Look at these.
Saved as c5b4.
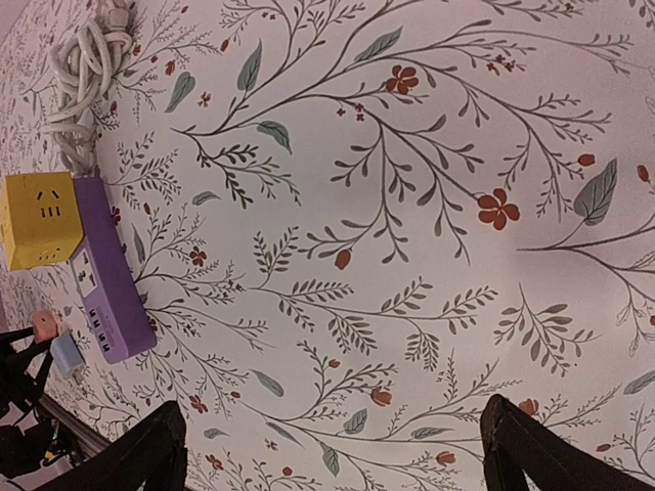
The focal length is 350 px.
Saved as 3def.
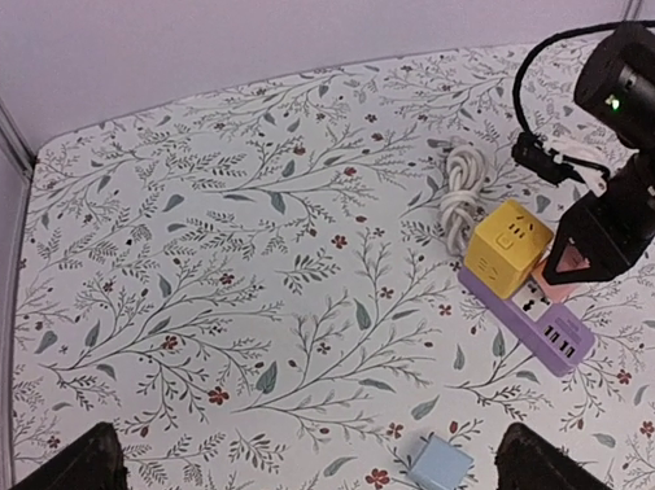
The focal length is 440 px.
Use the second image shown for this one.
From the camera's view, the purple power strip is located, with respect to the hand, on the right.
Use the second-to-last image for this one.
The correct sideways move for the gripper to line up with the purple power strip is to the left.
